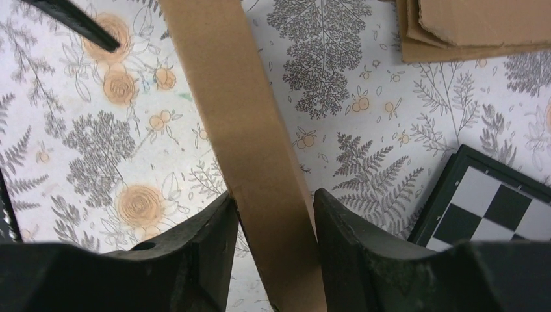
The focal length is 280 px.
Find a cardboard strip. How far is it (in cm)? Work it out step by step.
Position in the image: (217, 50)
Edges: (219, 164), (289, 138)
Span in pixels = √((289 - 219)² + (164 - 138)²) = 75 px
Actual span ≈ 3.1 cm
Depth = focal length · actual span / span in pixels = 280 · 3.1 / 75 = 11.6 cm
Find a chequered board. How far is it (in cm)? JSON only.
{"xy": [492, 212], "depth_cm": 25.4}
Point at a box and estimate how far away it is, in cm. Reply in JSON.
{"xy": [467, 29], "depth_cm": 22.0}
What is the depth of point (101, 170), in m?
0.247
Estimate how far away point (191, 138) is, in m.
0.248
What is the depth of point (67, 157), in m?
0.244
